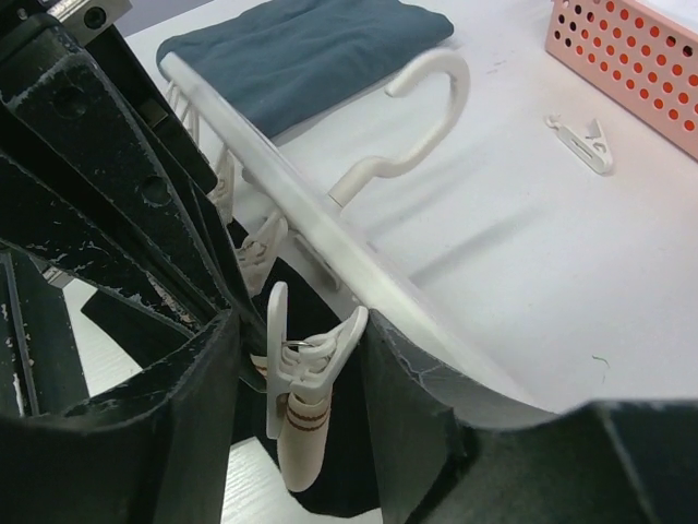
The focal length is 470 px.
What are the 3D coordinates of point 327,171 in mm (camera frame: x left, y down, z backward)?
(20, -79, -414)

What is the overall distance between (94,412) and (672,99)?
452mm

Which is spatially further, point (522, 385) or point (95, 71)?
point (522, 385)

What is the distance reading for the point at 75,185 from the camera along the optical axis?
0.122m

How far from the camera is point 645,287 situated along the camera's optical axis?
33.8cm

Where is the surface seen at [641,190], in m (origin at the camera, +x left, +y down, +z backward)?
(-0.223, -0.055, -0.383)

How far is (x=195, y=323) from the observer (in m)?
0.148

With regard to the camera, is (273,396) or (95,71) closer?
(95,71)

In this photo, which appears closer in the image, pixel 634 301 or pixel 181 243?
pixel 181 243

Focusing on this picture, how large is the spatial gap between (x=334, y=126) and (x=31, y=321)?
1.025 feet

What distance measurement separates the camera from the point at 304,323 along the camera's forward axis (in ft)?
1.070

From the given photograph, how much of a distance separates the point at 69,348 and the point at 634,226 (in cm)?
43.2

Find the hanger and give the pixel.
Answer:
(312, 218)

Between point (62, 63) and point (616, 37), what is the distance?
44.0 cm

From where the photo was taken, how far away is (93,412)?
2.65 inches

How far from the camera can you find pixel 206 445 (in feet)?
0.323

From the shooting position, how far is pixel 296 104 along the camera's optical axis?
43.5cm

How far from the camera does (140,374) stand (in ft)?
0.294

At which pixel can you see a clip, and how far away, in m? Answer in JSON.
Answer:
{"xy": [307, 420], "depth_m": 0.145}
